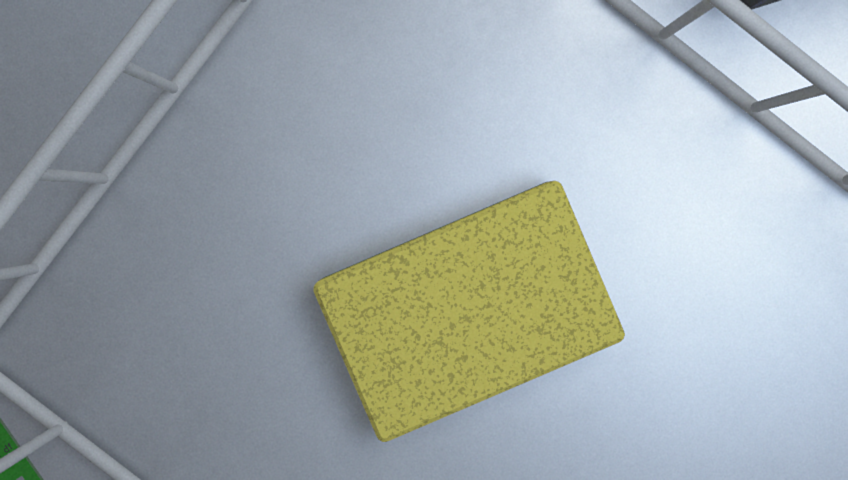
[request] I need the width of the sponge seen at (x=469, y=310). [mm]
[reply] roughly 73 millimeters
[request] How long is it, the sponge seen at (x=469, y=310) in mm?
[reply] roughly 111 millimeters
[request] What depth does the camera see the sponge seen at (x=469, y=310) at in mm?
[reply] roughly 447 millimeters
